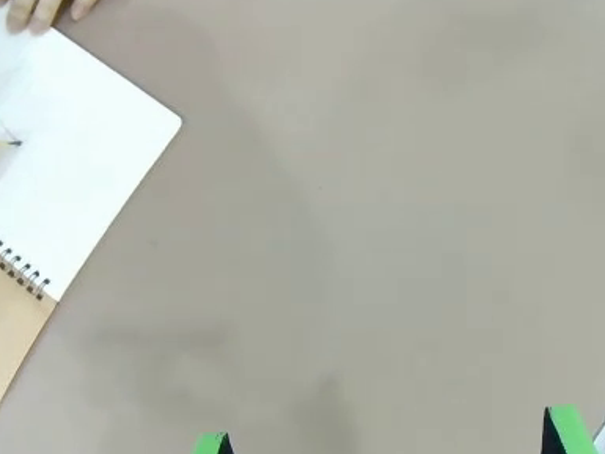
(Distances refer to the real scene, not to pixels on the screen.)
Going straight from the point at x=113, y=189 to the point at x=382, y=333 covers 7.7 inches.
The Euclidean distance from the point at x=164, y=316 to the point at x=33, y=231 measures 4.1 inches.
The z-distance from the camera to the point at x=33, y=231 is 13.5 inches.
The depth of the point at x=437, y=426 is 14.3 inches.
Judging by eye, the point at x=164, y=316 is 13.8 inches from the camera.
